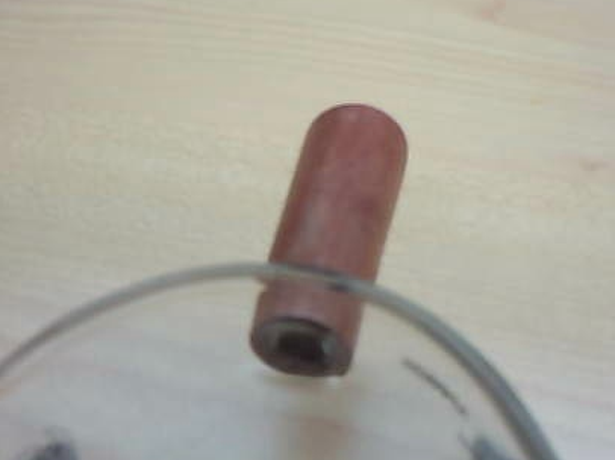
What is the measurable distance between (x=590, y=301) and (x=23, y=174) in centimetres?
13.9

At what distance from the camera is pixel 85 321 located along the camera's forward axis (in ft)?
0.483

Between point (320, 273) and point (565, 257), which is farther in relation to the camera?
point (565, 257)

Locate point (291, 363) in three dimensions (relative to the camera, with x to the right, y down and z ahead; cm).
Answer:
(-0.2, 1.7, 9.0)

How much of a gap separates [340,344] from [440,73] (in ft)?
0.474

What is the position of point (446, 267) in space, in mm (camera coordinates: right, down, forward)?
(32, 9, 158)

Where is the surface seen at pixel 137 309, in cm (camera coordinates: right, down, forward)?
(-3.6, 1.7, 14.9)

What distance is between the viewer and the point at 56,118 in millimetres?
191

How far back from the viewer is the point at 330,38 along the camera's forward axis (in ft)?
0.732

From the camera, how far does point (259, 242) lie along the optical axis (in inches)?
6.37

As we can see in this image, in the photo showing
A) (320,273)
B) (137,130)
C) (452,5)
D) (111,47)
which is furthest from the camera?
(452,5)

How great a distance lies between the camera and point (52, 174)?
0.176 meters

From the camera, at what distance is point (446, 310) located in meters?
0.150

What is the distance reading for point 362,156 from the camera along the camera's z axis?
105 mm

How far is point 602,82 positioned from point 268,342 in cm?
16.9

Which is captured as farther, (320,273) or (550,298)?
(550,298)

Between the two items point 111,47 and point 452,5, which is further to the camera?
point 452,5

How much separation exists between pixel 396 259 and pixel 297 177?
0.060 meters

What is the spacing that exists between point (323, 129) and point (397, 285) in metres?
0.055

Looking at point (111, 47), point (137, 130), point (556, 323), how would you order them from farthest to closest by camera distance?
point (111, 47) > point (137, 130) > point (556, 323)

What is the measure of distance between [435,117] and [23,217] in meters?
0.112

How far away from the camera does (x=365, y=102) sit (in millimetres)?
200

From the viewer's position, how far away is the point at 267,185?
0.575 feet
